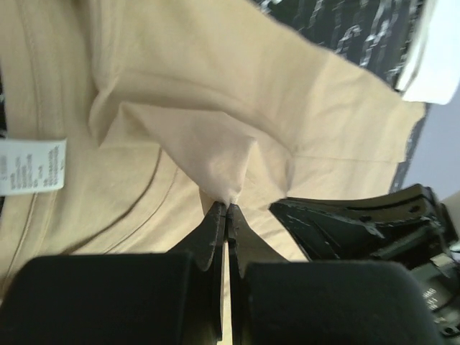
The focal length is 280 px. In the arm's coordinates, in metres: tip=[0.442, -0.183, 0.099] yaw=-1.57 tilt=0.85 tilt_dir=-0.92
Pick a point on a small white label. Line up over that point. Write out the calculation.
Small white label: pixel (32, 165)
Spot straight below the gripper: (151, 167)
Error right in the picture ≈ -0.072 m
Error up in the picture ≈ 0.022 m
Picture right, in the arm's axes = (cos(yaw), sin(yaw)) = (cos(-1.57), sin(-1.57)) = (0.001, -1.000)
Picture up, in the arm's axes = (-sin(yaw), cos(yaw)) = (1.000, 0.001)
Move = error right × picture right + error up × picture up = -0.072 × (0.001, -1.000) + 0.022 × (1.000, 0.001) = (0.022, 0.072) m
New position = tip + move = (0.442, -0.183) + (0.022, 0.072) = (0.464, -0.111) m
Length of the move = √(0.022² + 0.072²) = 0.075 m
Lined up already (within 0.02 m)? 0.075 ≥ 0.02, so no
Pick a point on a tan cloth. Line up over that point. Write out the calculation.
Tan cloth: pixel (200, 86)
Spot straight below the gripper: (151, 167)
Error right in the picture ≈ 0.044 m
Error up in the picture ≈ 0.055 m
Picture right, in the arm's axes = (cos(yaw), sin(yaw)) = (cos(-1.57), sin(-1.57)) = (0.001, -1.000)
Picture up, in the arm's axes = (-sin(yaw), cos(yaw)) = (1.000, 0.001)
Move = error right × picture right + error up × picture up = 0.044 × (0.001, -1.000) + 0.055 × (1.000, 0.001) = (0.055, -0.044) m
New position = tip + move = (0.442, -0.183) + (0.055, -0.044) = (0.497, -0.227) m
Length of the move = √(0.055² + (-0.044)²) = 0.070 m
Lined up already (within 0.02 m)? 0.070 ≥ 0.02, so no
